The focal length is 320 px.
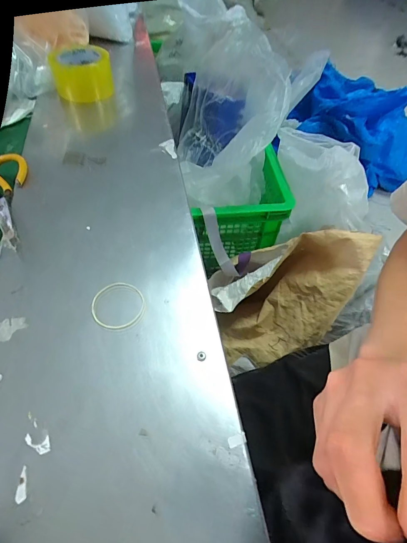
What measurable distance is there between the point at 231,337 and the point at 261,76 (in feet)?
1.959

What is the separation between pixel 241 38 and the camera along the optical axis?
0.738 meters

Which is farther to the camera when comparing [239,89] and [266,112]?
[239,89]

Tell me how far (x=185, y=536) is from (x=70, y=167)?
469 mm

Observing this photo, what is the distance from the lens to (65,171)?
469 millimetres

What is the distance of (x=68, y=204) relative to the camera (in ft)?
1.390

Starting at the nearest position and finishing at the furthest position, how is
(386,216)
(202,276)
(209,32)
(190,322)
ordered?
(190,322) → (202,276) → (209,32) → (386,216)

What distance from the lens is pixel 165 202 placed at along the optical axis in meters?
0.445

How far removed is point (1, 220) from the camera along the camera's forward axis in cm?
39.9

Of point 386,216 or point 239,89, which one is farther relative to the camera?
point 386,216

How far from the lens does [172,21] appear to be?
147.5cm

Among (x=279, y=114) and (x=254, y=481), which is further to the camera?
(x=279, y=114)

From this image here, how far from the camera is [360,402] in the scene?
0.515 ft

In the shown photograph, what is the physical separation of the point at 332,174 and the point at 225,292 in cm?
33.8

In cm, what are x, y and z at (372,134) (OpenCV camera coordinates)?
(59.1, -47.8, 110.6)

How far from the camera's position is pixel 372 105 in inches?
43.91

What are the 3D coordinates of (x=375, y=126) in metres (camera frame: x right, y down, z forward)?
(0.609, -0.513, 1.120)

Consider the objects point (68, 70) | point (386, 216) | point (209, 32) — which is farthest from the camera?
point (386, 216)

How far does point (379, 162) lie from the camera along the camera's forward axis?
4.680ft

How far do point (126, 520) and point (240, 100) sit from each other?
83.2 centimetres

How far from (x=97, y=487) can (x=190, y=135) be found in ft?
2.668

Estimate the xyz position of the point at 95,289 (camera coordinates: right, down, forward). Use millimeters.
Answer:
(-122, 20, 358)

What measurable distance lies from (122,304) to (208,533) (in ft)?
0.700
